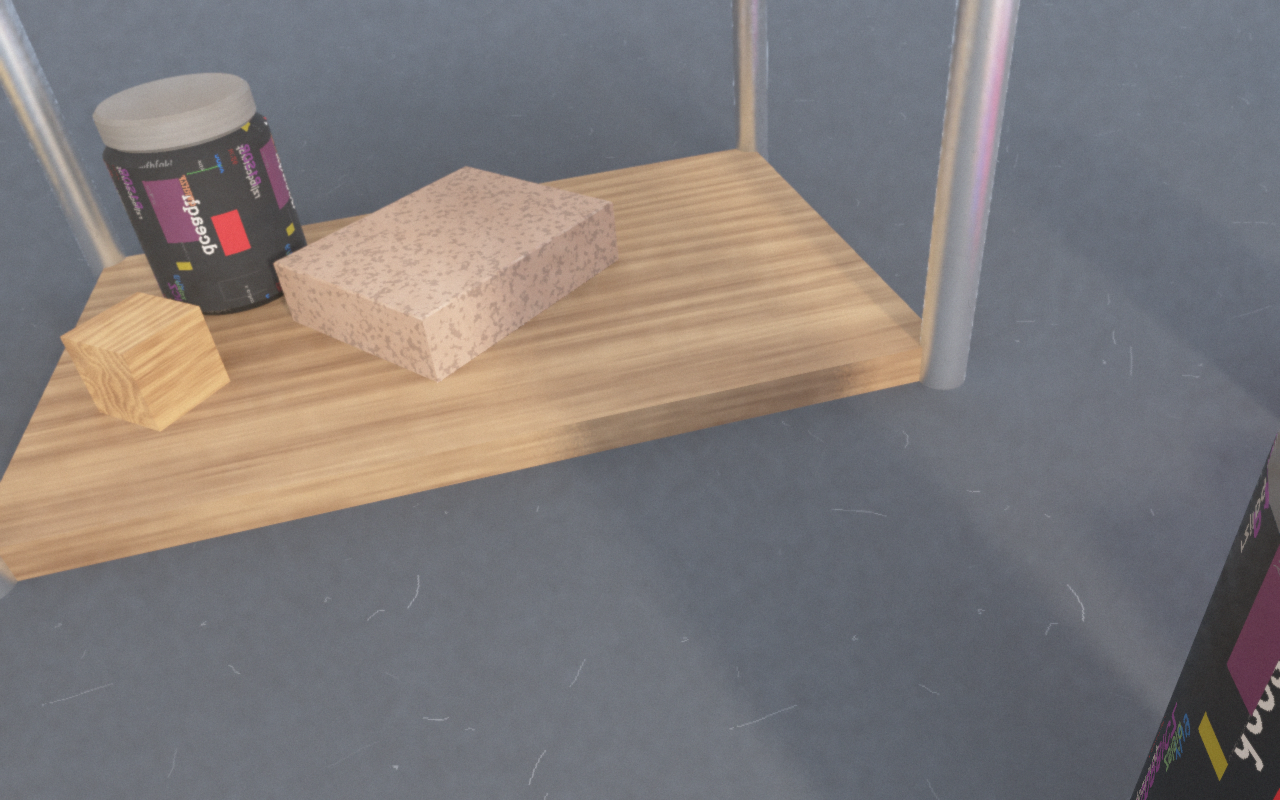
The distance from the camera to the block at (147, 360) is 381 millimetres.
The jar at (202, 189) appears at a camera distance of 429 millimetres.
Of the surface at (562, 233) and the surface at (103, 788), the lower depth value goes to the surface at (103, 788).
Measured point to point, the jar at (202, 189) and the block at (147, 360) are 93 millimetres apart.
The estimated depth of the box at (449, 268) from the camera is 419 millimetres.
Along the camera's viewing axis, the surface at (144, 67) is 937 millimetres out.
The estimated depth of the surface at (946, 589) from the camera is 311 millimetres.
